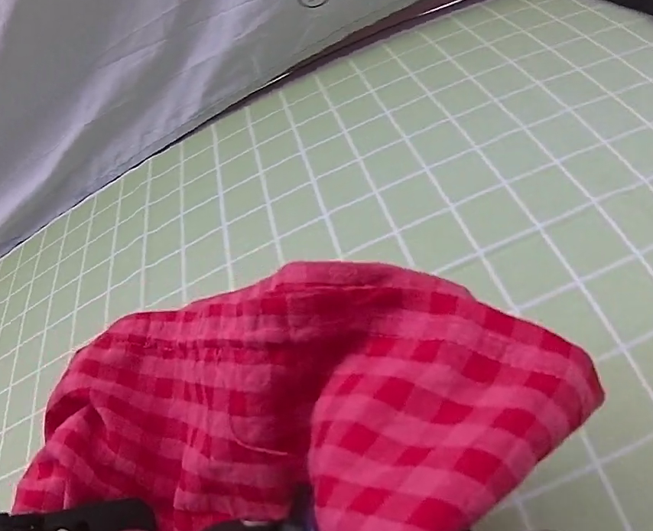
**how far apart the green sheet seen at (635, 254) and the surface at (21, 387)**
about 17.3 inches

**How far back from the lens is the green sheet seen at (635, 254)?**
about 10.5 inches

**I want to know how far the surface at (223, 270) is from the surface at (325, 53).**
about 11.6 inches

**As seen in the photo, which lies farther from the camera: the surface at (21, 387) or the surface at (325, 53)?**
the surface at (325, 53)

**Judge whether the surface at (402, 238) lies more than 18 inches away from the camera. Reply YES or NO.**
NO

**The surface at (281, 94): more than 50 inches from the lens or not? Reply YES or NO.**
NO

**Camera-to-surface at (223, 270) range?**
about 15.3 inches

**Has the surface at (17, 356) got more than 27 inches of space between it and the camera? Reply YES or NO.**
NO

